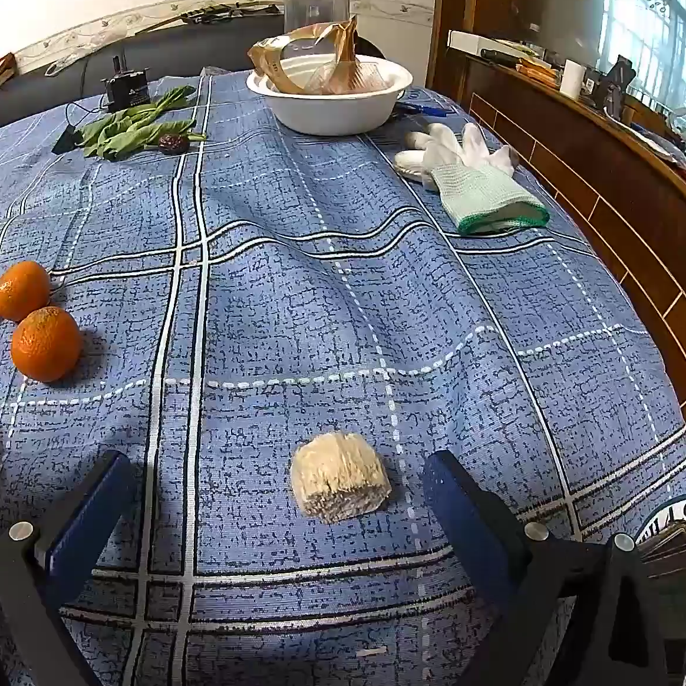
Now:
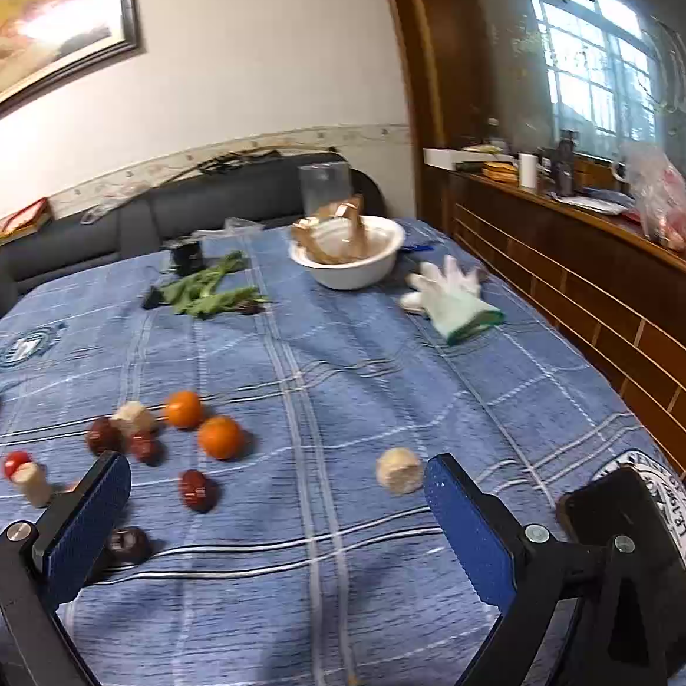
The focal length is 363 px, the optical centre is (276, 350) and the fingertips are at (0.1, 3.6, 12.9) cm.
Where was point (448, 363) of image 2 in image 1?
[459, 264]
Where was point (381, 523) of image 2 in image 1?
[276, 583]
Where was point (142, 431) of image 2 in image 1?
out of view
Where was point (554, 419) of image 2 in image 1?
[613, 412]
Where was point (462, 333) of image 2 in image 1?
[484, 224]
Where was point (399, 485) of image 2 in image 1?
[329, 513]
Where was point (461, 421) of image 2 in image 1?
[475, 379]
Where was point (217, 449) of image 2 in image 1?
[30, 366]
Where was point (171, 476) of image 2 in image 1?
out of view
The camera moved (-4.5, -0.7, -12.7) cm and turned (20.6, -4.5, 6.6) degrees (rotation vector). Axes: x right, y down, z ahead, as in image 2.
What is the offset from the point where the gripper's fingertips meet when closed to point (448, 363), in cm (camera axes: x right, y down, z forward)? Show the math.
Same point in image 1: (459, 264)
Lens distortion: significant, but it mostly cancels in the depth
Corrected for the turn = (459, 264) rotated by (-20.6, 4.5, -6.6) degrees = (486, 373)
Shift in x = 486 - 448 = 38 px
Pixels from centre = 486 - 276 = 210 px
Depth = (focal length · move right - pixels from centre · move ahead) / shift = (363 · (-4.5) - 210 · (-12.7)) / 38 = (-1633.5 - (-2667)) / 38 = 1033.5 / 38 = 27.2 cm
Right of the camera ≈ 14.0 cm
Down from the camera ≈ 1.1 cm
Offset = (right, down, depth) - fingertips = (14.0, 1.1, 27.2) - (0.1, 3.6, 12.9) = (13.9, -2.5, 14.3) cm
Is that point where the fingertips would close? no
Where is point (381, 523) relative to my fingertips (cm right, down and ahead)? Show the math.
Same point in image 1: (276, 583)
Lens distortion: significant, but it mostly cancels in the depth
Corrected for the turn = (276, 583) rotated by (-20.6, 4.5, -6.6) degrees = (358, 835)
Shift in y = 835 - 523 = 312 px
Pixels from centre = 835 - 350 = 485 px
Depth = (focal length · move down - pixels from centre · move ahead) / shift = (363 · (-0.7) - 485 · (-12.7)) / 312 = (-254.1 - (-6159.5)) / 312 = 5905.4 / 312 = 18.9 cm
Right of the camera ≈ 6.1 cm
Down from the camera ≈ 10.1 cm
Offset = (right, down, depth) - fingertips = (6.1, 10.1, 18.9) - (0.1, 3.6, 12.9) = (6.0, 6.5, 6.0) cm
Is that point where the fingertips would close? no
